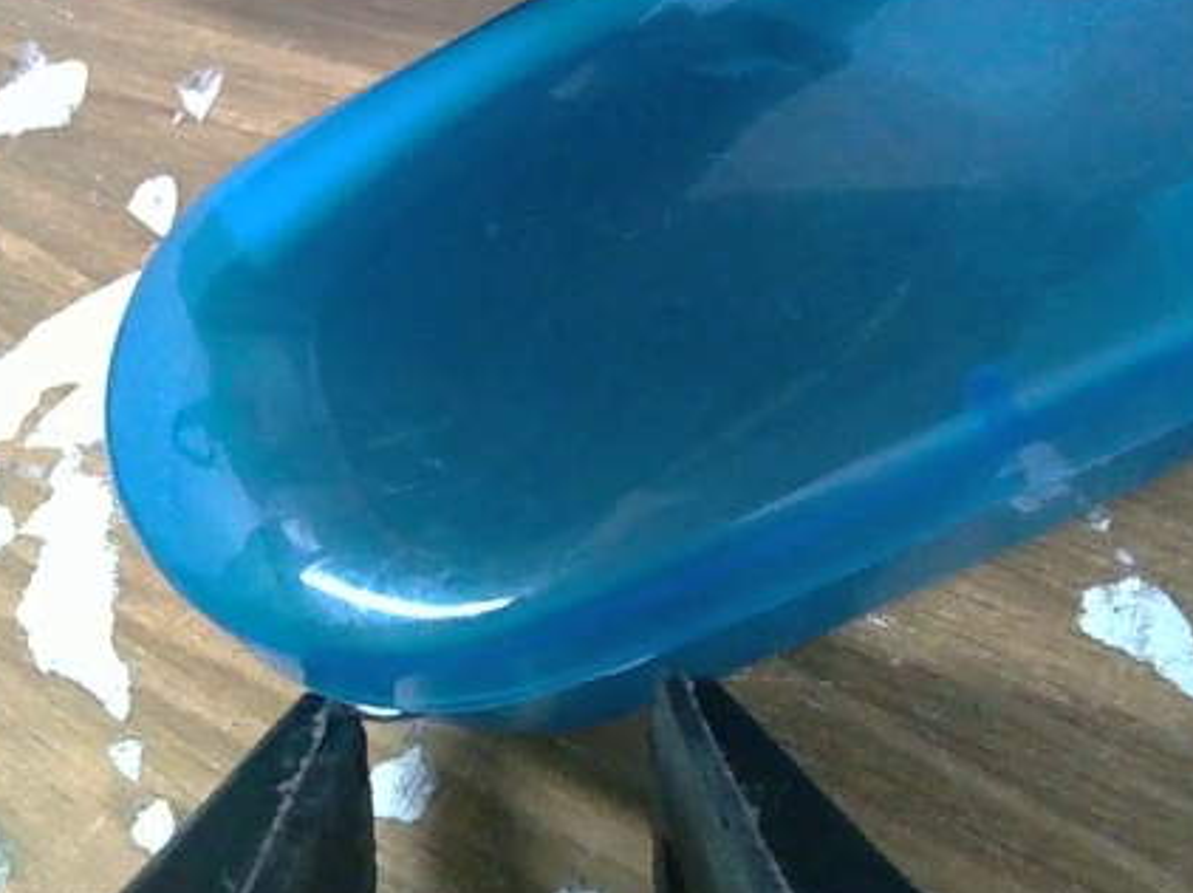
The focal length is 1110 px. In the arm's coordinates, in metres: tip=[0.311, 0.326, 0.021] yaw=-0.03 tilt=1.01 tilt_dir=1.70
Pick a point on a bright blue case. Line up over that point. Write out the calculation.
Bright blue case: at (776, 272)
Spot straight below the gripper: (513, 748)
Gap right in the image ≈ 0.027 m
Gap up in the image ≈ 0.027 m
Image right, in the arm's axes = (cos(yaw), sin(yaw)) = (cos(-0.03), sin(-0.03)) = (1.000, -0.030)
Image up, in the arm's axes = (-sin(yaw), cos(yaw)) = (0.030, 1.000)
Move = gap right · image right + gap up · image up = 0.027 · (1.000, -0.030) + 0.027 · (0.030, 1.000) = (0.028, 0.026) m
Target = tip + move = (0.311, 0.326) + (0.028, 0.026) = (0.339, 0.352) m
Distance to move = √(0.028² + 0.026²) = 0.038 m
Lined up before moving (within 0.02 m)? 0.038 ≥ 0.02, so no
